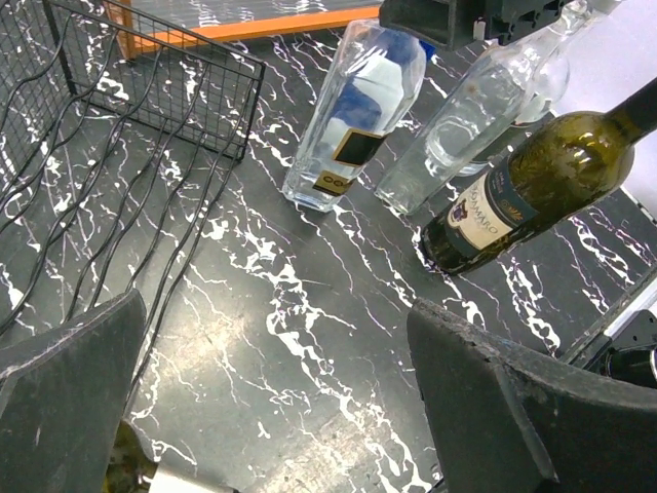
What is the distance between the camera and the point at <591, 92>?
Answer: 68.2 cm
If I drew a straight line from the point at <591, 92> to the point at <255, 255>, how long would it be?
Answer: 55.9 cm
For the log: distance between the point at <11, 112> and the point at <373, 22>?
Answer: 37.2 cm
